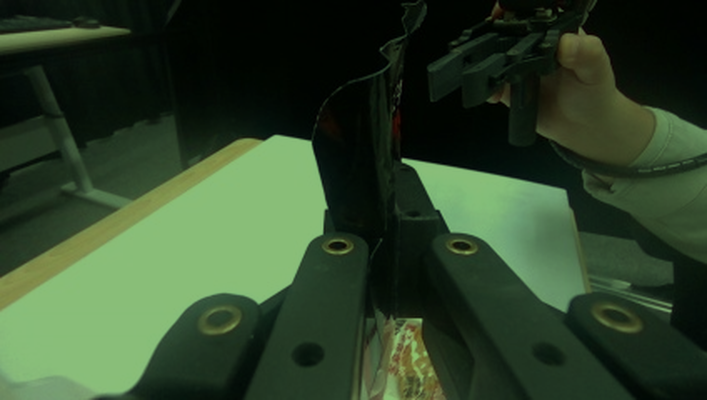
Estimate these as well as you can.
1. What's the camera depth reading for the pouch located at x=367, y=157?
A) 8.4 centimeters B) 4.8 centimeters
A
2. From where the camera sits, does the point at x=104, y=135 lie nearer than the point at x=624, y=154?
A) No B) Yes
A
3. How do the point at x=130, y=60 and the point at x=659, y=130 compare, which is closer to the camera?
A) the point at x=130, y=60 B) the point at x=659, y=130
B
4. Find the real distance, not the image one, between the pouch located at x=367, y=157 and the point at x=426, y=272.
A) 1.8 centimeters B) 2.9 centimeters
B
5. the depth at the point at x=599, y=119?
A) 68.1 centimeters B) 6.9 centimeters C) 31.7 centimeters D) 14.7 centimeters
C
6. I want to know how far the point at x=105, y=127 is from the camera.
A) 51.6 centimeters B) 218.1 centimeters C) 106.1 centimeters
B
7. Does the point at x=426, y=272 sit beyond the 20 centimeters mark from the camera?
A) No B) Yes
A
